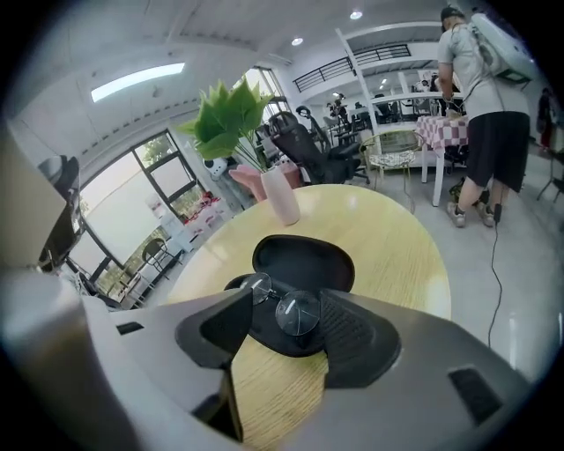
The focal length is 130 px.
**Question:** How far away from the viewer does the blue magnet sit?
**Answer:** I'd need a view that shows the blue magnet, and this one doesn't.

